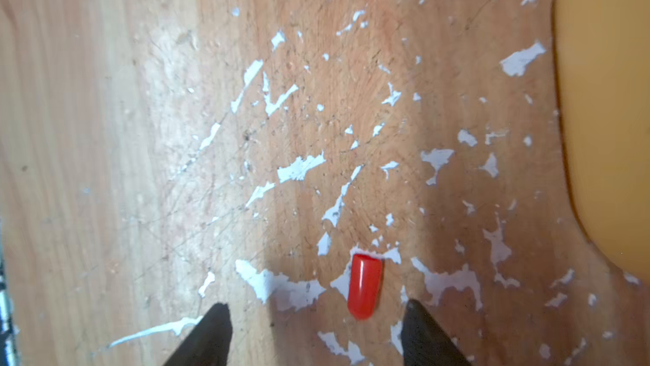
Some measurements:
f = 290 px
Operator: What is the distance that the fingertips are from the tiny red plastic sleeve in m?
Robot: 0.035m
